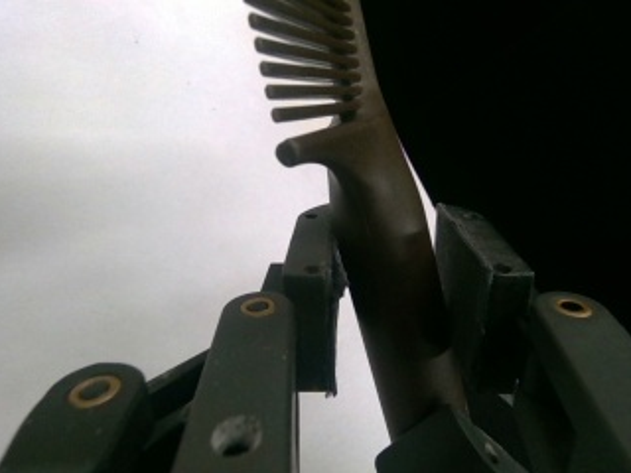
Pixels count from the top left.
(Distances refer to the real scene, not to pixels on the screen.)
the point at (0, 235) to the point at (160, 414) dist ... 0.106 m
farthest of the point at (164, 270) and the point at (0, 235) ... the point at (164, 270)
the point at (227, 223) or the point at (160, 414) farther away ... the point at (227, 223)
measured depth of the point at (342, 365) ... 0.224 m
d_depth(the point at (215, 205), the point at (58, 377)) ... 0.074 m
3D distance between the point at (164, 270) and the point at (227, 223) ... 0.043 m
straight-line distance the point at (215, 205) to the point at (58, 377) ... 0.098 m
